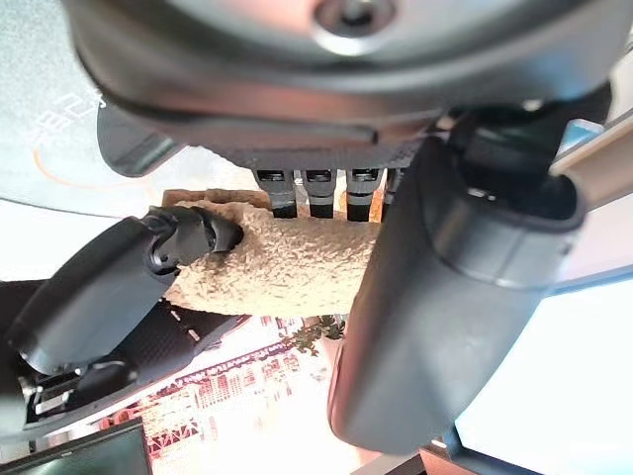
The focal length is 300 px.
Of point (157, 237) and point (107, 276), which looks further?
point (157, 237)

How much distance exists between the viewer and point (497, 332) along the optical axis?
0.066 m

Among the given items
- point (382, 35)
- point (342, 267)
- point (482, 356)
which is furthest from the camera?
point (342, 267)

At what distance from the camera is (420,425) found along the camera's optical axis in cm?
8.3

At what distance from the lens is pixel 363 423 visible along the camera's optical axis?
3.47 inches

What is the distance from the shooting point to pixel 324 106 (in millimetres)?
55

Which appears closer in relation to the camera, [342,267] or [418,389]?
[418,389]

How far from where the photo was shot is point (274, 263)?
0.105 meters

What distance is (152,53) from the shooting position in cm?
5.1

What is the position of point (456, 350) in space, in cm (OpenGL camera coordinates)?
(2.8, -2.3, -6.9)

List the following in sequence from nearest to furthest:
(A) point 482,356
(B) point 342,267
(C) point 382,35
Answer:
(C) point 382,35 → (A) point 482,356 → (B) point 342,267

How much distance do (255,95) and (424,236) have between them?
41mm

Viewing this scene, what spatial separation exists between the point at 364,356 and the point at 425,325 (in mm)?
20

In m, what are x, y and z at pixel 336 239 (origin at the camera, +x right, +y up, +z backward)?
(0.002, 0.003, -0.109)

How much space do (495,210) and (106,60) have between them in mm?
74

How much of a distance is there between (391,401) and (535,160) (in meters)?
0.065

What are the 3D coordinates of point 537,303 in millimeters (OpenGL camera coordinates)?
(42, -11, -62)

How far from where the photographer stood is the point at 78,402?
2.63 inches

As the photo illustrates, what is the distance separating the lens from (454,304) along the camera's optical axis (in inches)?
2.47

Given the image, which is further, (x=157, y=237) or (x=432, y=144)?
(x=157, y=237)

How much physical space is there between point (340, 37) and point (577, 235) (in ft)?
0.172

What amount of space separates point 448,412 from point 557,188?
60 millimetres

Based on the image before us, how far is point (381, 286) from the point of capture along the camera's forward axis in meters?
0.069
